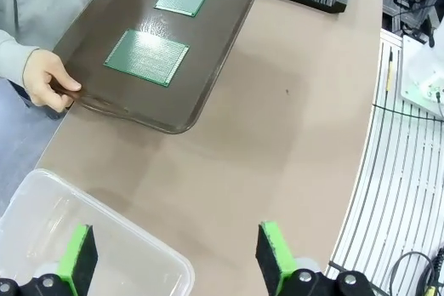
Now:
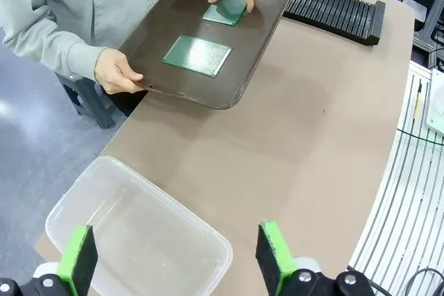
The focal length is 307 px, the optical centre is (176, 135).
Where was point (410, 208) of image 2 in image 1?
[389, 189]
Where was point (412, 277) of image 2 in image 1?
[397, 262]
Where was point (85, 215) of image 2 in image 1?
[28, 234]
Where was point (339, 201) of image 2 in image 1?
[313, 194]
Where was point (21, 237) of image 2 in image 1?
out of view
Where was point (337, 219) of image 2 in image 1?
[311, 216]
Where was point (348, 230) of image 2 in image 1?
[325, 227]
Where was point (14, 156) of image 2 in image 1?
out of view
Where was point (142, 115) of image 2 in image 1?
[81, 112]
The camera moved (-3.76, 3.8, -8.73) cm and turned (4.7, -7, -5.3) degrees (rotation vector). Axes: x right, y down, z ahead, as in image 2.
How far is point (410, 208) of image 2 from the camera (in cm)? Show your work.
In image 1: (389, 189)
Lens distortion: too large to triangulate
Estimated depth ≈ 61.2 cm
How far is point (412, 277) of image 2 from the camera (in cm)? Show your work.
In image 1: (397, 262)
Lens distortion: too large to triangulate
Estimated depth ≈ 53.2 cm
